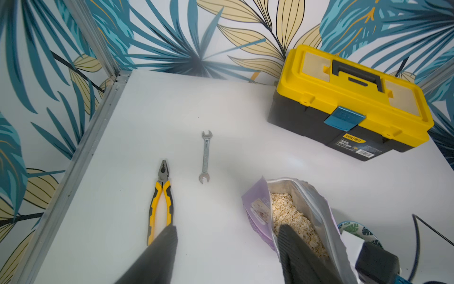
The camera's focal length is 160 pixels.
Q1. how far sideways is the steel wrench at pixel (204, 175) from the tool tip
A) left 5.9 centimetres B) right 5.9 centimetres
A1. A)

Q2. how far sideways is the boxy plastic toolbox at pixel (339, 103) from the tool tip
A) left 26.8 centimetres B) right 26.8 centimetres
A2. B)

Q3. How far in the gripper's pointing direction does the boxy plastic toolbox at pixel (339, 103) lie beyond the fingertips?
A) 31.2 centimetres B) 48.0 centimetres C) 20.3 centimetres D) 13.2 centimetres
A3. A)

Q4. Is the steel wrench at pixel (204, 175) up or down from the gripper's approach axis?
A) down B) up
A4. A)

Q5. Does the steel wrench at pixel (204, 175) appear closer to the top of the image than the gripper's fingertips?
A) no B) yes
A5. B)

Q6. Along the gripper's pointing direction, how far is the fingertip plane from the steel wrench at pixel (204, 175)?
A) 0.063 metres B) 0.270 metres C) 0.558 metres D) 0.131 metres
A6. B)

